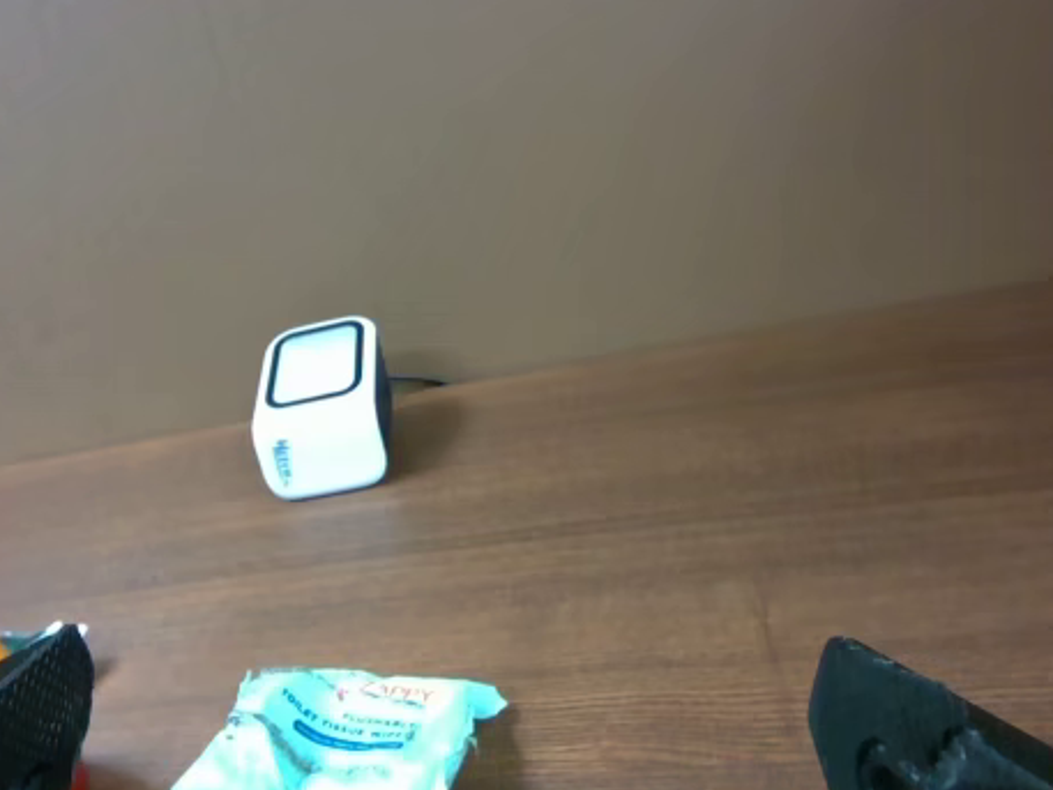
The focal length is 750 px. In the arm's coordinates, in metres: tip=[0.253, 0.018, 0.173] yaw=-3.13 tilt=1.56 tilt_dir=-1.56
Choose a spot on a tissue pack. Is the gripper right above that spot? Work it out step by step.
Tissue pack: pixel (344, 742)
Going straight down, the gripper lands: below the picture
Gap right in the picture ≈ -0.080 m
Gap up in the picture ≈ 0.134 m
Picture right, in the arm's axes = (cos(yaw), sin(yaw)) = (cos(-3.13), sin(-3.13)) = (-1.000, -0.012)
Picture up, in the arm's axes = (-sin(yaw), cos(yaw)) = (0.012, -1.000)
Move = gap right * picture right + gap up * picture up = -0.080 * (-1.000, -0.012) + 0.134 * (0.012, -1.000) = (0.082, -0.133) m
Target = tip + move = (0.253, 0.018) + (0.082, -0.133) = (0.335, -0.115) m
Length of the move = sqrt(0.082^2 + (-0.133)^2) = 0.156 m
Lined up (within 0.02 m)? 0.156 >= 0.02, so no
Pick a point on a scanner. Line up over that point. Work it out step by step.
Scanner: pixel (323, 408)
Going straight down, the gripper lands: below the picture
Gap right in the picture ≈ -0.121 m
Gap up in the picture ≈ 0.385 m
Picture right, in the arm's axes = (cos(yaw), sin(yaw)) = (cos(-3.13), sin(-3.13)) = (-1.000, -0.012)
Picture up, in the arm's axes = (-sin(yaw), cos(yaw)) = (0.012, -1.000)
Move = gap right * picture right + gap up * picture up = -0.121 * (-1.000, -0.012) + 0.385 * (0.012, -1.000) = (0.126, -0.384) m
Target = tip + move = (0.253, 0.018) + (0.126, -0.384) = (0.379, -0.366) m
Length of the move = sqrt(0.126^2 + (-0.384)^2) = 0.404 m
Lined up to begin with (within 0.02 m)? 0.404 >= 0.02, so no
